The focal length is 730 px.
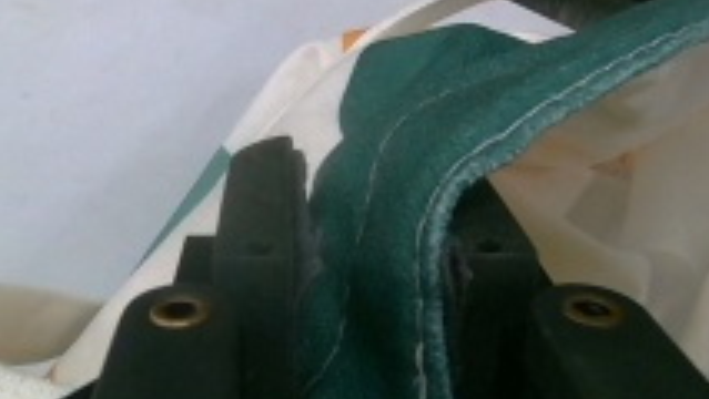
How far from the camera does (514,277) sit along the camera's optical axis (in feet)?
0.271

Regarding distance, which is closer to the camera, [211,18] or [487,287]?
[487,287]

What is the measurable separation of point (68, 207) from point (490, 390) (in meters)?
0.239

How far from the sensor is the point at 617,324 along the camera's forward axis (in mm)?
76

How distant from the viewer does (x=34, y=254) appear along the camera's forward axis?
0.893 feet

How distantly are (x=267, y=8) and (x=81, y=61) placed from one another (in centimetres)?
9.6

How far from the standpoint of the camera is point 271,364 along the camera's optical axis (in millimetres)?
78

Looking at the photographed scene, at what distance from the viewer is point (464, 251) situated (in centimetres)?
8.4

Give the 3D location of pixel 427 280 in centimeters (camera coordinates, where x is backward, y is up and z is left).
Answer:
(-8.6, -0.9, -0.8)

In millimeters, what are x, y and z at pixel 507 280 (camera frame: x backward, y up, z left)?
(-83, -9, -17)

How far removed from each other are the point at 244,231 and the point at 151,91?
24.9 centimetres

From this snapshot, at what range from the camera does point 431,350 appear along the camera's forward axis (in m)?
0.084

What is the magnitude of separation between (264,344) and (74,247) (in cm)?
22.1

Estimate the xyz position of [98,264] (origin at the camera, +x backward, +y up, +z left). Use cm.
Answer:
(-27.5, -2.5, 10.0)

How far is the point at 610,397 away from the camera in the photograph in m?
0.066

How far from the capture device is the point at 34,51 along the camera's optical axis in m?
0.317

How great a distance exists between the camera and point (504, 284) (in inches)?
3.25

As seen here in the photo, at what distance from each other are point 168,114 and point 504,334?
25.7 centimetres

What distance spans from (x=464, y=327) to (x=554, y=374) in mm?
13
